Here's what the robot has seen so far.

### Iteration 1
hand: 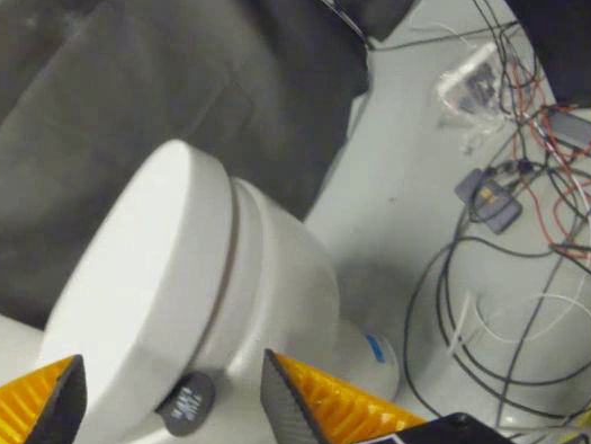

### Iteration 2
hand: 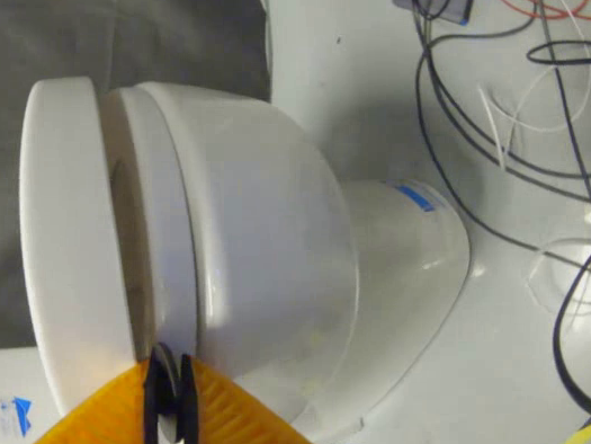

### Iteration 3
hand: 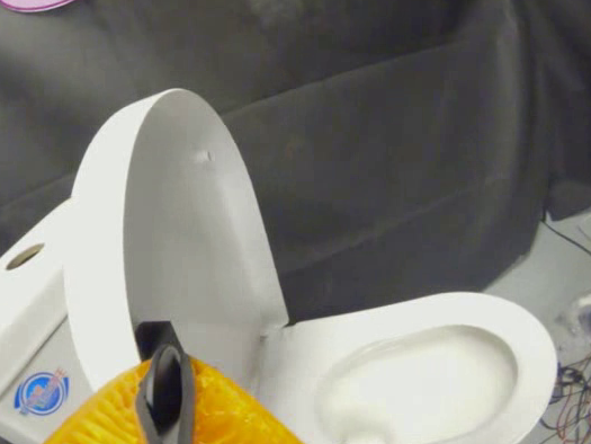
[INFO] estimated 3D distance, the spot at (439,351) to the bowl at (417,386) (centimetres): 6.5
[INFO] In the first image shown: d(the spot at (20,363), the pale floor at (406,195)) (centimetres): 64.2
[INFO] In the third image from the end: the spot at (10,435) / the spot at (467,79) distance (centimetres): 66.6
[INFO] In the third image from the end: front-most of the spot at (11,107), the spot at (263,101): spot at (11,107)
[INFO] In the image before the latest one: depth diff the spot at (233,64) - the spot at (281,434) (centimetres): 59.3
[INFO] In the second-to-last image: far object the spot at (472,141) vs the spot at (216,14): spot at (216,14)
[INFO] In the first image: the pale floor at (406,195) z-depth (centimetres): 59.0
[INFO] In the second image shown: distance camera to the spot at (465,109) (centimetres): 33.5
